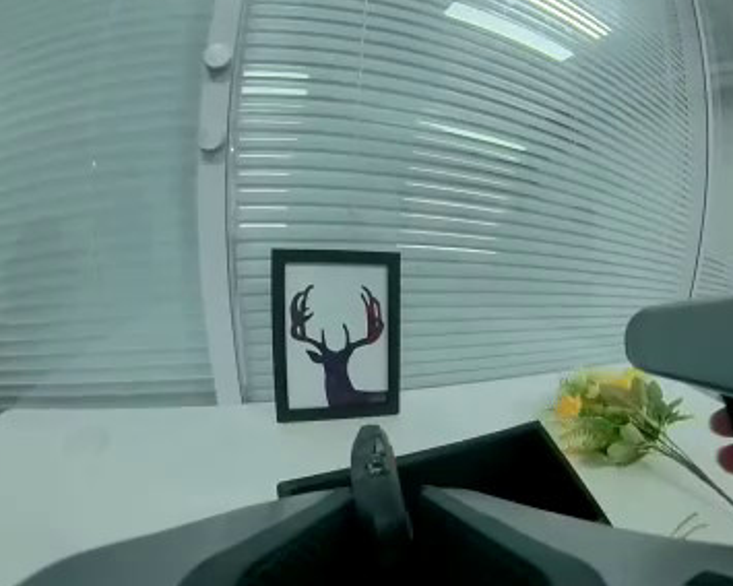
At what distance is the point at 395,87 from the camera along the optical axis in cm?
36.9

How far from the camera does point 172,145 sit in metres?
0.324

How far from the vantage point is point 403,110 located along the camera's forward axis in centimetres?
37.7

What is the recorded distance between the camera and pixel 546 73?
41.0cm

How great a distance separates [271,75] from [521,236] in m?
0.409

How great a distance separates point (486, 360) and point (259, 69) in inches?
20.41

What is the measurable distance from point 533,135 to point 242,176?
42.0 cm

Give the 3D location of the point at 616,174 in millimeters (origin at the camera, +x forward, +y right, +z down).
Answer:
(481, 466, -240)

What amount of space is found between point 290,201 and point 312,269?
89mm

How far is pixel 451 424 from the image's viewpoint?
355 mm

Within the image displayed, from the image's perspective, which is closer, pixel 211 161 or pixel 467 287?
pixel 211 161

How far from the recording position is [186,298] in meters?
0.359

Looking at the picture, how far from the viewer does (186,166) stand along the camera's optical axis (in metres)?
0.332

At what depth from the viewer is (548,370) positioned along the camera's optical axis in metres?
0.520

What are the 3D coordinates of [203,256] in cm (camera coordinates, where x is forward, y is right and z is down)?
(34.2, -18.8, -4.5)

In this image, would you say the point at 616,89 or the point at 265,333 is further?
the point at 616,89

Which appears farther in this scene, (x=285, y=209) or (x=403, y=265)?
(x=403, y=265)

